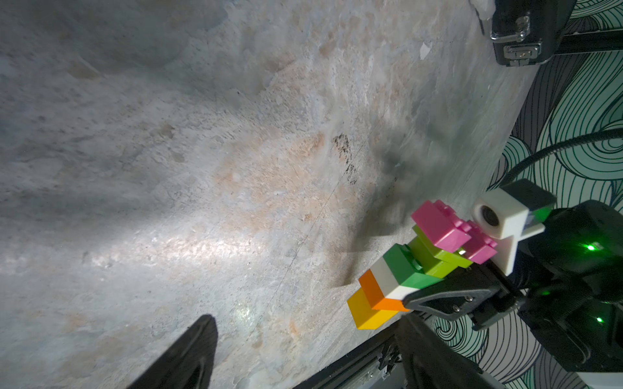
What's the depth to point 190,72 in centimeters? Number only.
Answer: 11.1
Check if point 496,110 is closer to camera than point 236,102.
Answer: No.
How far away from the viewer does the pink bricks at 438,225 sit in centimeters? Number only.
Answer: 18.8
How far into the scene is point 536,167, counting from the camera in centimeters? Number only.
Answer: 60.9
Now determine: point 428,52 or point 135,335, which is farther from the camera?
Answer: point 428,52
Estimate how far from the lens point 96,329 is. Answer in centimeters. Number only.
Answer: 12.0
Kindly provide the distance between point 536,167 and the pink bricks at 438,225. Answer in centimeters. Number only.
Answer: 68.2
